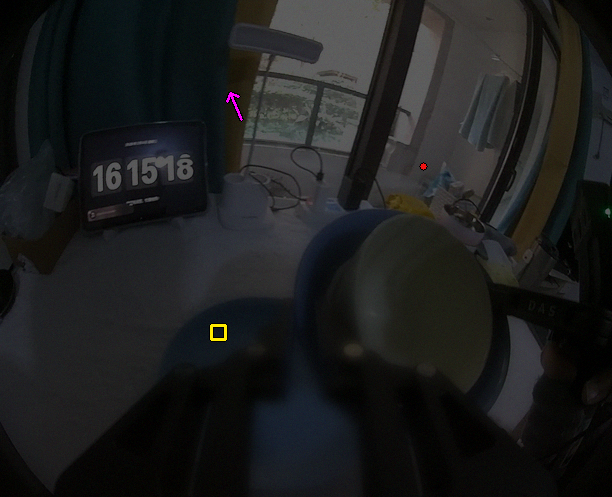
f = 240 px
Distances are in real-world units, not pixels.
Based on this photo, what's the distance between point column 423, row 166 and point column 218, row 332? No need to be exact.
Around 2638 mm.
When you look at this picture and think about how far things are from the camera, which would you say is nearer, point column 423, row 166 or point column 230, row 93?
Closer: point column 230, row 93
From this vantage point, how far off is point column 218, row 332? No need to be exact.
220 mm or so.
